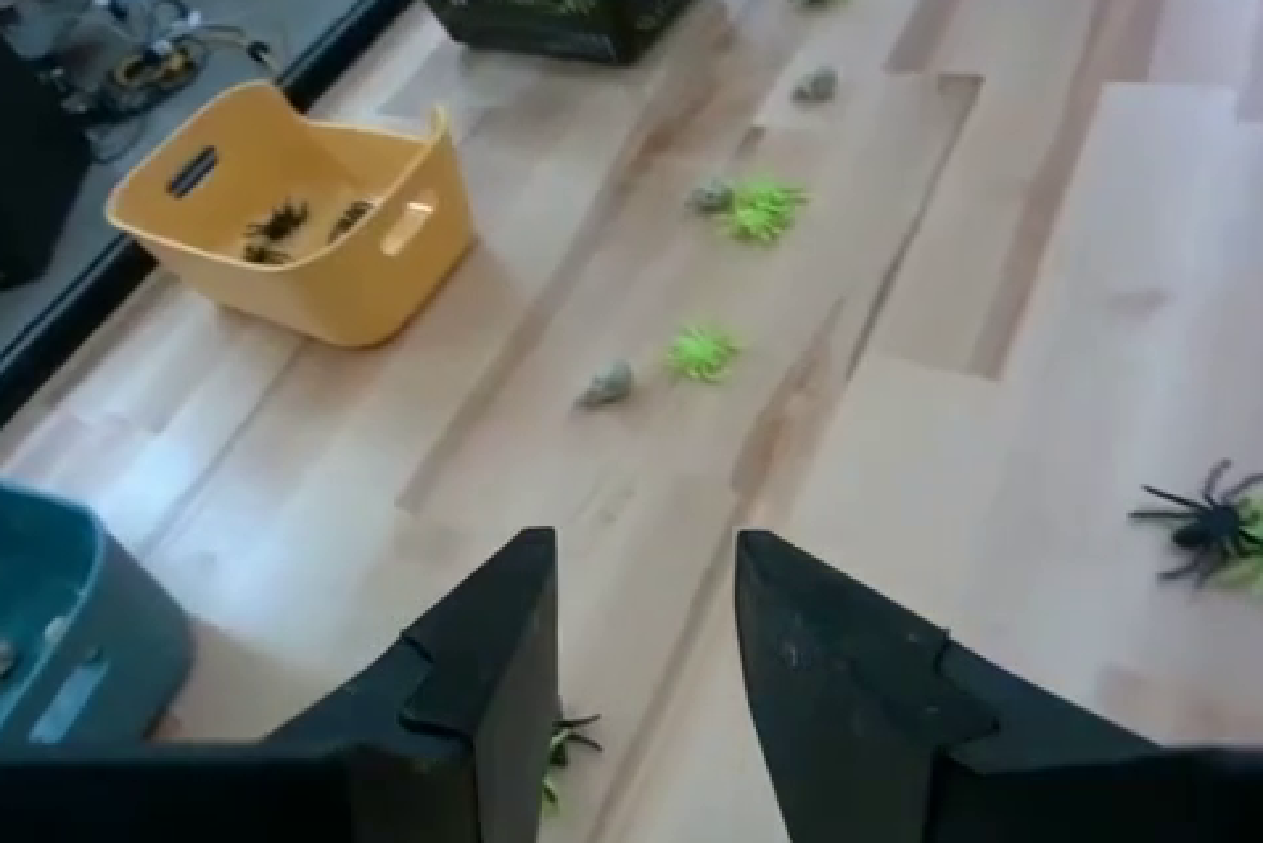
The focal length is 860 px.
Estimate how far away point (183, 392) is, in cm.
38.2
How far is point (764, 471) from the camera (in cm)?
27.2
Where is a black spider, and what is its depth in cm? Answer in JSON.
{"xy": [1211, 537], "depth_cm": 21.9}
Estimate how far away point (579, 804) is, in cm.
22.7
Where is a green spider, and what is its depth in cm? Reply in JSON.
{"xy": [759, 215], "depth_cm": 33.6}
